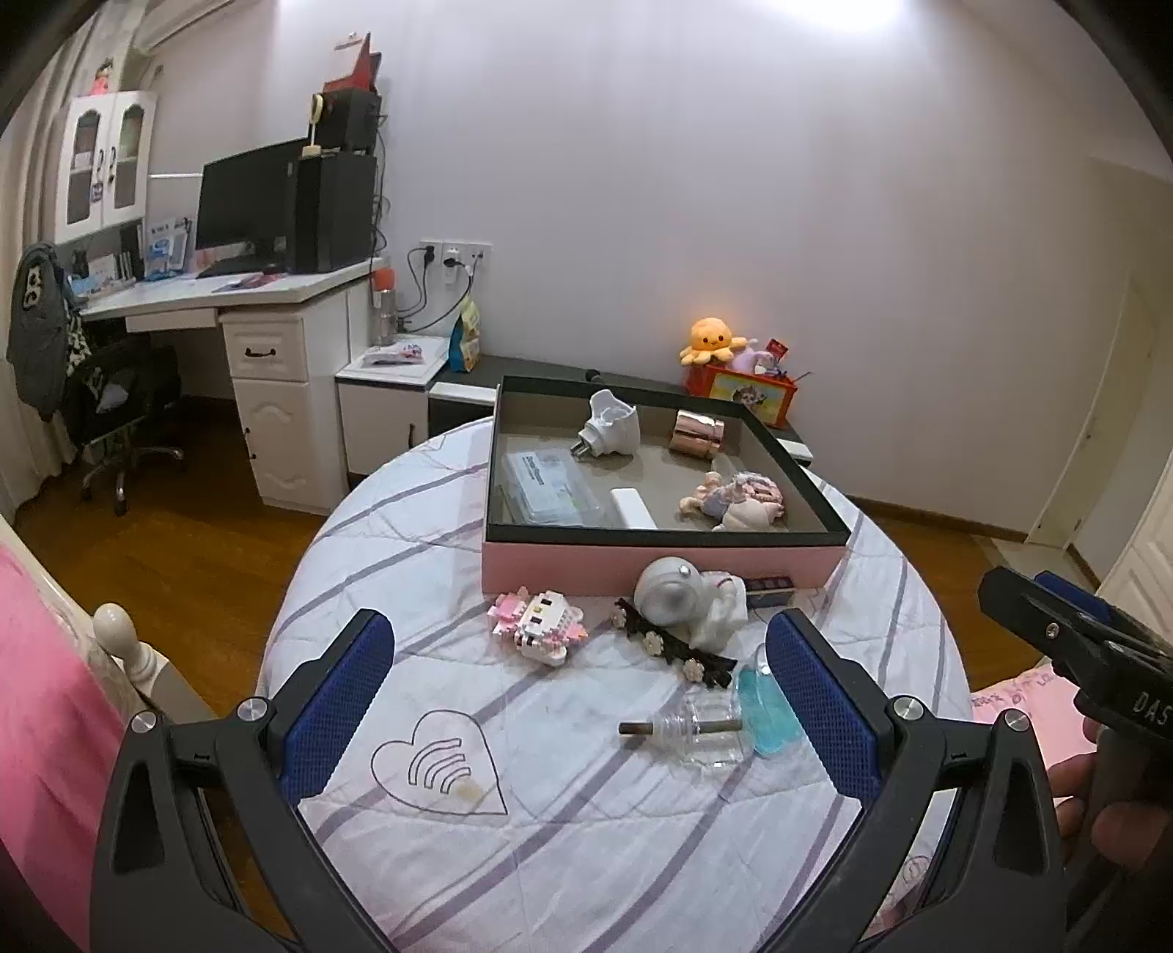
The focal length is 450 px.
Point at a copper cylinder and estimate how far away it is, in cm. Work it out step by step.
Location: (699, 435)
Endpoints: (673, 429), (723, 444)
Size in pixels = √((723 - 673)² + (444 - 429)²) = 52 px
Real size ≈ 5.4 cm
Distance from the camera = focal length × real size / size in pixels = 450 × 5.4 / 52 = 46.7 cm
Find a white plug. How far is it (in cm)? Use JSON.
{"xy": [607, 433], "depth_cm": 42.1}
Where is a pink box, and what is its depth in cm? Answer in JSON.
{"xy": [560, 569], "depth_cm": 28.2}
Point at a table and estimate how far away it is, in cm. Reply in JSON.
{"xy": [587, 844], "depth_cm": 15.9}
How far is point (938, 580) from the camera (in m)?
1.453
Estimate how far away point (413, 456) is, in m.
0.401
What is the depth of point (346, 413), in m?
1.223
